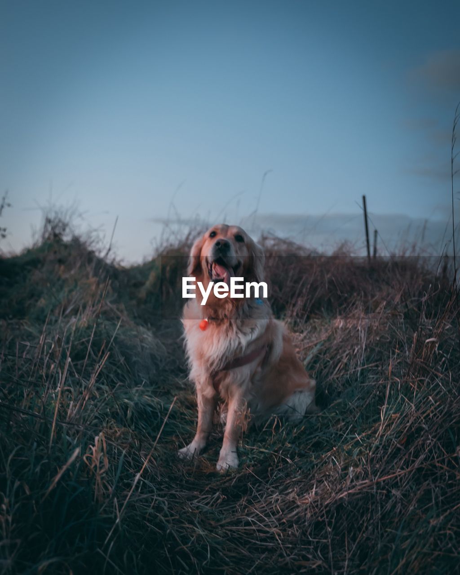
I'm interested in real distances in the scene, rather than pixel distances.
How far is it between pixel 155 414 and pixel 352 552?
1842 millimetres

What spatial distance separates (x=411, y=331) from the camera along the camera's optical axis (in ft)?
10.8

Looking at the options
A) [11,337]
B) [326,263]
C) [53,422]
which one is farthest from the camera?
[326,263]

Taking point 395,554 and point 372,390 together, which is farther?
point 372,390

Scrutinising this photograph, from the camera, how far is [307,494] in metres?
2.17

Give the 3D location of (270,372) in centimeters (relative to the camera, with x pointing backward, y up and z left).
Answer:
(-321, -64, -30)

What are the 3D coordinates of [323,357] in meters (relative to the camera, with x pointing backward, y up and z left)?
(-3.83, -0.63, -0.84)

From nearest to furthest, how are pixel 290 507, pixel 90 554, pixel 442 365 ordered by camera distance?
pixel 90 554 < pixel 290 507 < pixel 442 365

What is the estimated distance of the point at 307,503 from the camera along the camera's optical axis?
2.09 meters

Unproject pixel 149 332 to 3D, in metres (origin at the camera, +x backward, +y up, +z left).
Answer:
(-4.86, -0.51, 0.92)

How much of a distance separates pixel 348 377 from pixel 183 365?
6.15 feet

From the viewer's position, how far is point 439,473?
1.94 meters

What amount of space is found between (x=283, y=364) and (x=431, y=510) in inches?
65.5

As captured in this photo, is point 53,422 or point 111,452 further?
point 111,452

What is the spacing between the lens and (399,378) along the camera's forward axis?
263cm

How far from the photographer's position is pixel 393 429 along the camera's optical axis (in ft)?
7.24

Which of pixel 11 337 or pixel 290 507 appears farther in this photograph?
pixel 11 337

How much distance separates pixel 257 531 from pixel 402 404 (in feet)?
3.48

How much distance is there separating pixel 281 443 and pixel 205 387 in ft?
2.14

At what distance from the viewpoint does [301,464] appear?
8.41 ft

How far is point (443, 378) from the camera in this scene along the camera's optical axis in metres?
2.37

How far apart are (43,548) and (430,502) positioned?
60.7 inches

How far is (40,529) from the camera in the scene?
1420 mm
